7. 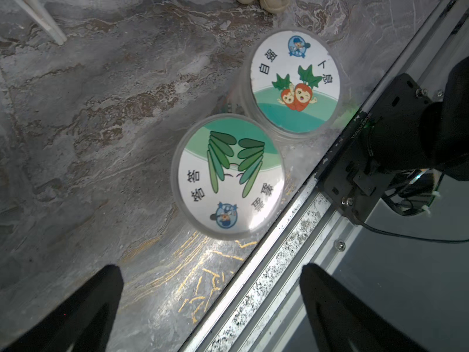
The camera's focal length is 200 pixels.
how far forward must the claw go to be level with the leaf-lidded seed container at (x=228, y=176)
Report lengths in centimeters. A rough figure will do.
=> 6
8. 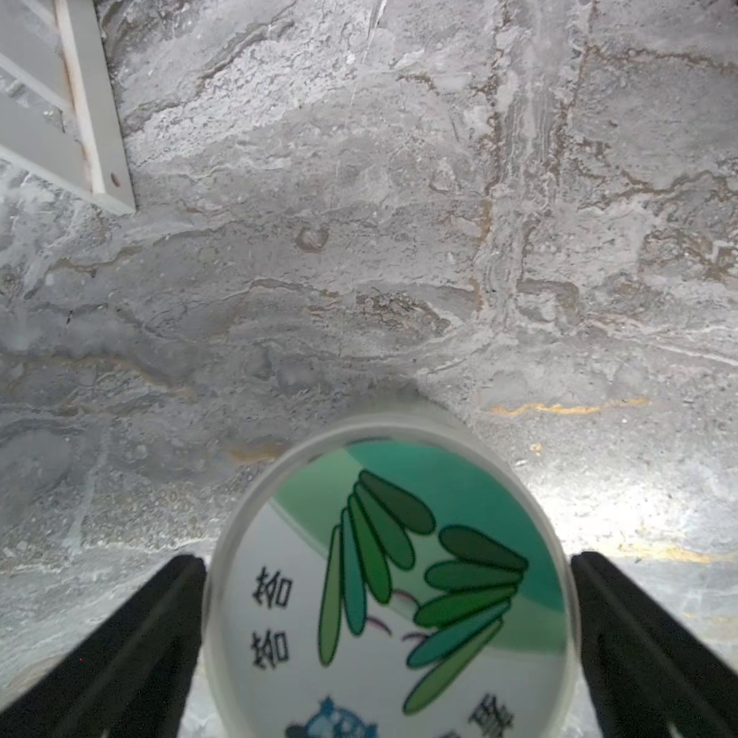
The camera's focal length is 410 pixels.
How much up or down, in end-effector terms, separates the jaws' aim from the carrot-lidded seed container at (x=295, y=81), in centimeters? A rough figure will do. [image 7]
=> 7 up
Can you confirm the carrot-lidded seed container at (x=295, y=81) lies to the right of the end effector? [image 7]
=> Yes
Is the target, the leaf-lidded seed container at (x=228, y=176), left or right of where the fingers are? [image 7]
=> right
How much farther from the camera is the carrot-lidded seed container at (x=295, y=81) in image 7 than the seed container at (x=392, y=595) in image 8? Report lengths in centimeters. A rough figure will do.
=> 6
